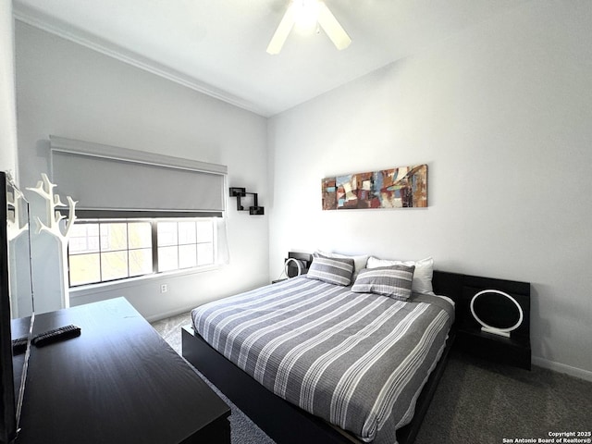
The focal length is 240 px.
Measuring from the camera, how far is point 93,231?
8.74 ft

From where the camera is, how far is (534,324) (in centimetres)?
213

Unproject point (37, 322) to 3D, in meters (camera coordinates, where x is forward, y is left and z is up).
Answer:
(1.40, 1.49, -0.58)

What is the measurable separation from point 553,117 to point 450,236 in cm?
124

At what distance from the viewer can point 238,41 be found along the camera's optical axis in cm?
243

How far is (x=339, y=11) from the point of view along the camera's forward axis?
2094 mm

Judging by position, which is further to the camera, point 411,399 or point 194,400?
point 411,399

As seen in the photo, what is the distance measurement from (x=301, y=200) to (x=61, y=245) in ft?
9.08

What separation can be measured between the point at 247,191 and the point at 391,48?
2624mm

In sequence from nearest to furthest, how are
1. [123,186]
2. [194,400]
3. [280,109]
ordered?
[194,400] < [123,186] < [280,109]

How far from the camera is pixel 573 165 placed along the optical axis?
1928 millimetres

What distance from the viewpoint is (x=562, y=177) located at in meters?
1.97

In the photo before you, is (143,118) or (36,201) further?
(143,118)

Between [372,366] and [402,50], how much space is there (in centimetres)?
302

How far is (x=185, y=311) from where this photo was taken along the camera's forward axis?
3.21 meters

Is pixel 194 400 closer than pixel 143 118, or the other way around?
pixel 194 400

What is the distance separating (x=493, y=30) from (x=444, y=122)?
32.0 inches

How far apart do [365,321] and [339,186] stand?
1.90 meters

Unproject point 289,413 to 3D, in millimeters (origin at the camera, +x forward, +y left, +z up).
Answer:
(1311, 37, -1033)

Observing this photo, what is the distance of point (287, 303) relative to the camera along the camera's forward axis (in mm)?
2172

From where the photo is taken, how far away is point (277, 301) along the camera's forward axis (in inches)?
87.9

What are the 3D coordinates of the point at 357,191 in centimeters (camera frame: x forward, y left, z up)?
(312, -79, 38)

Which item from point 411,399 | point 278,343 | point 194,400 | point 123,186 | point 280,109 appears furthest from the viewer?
point 280,109
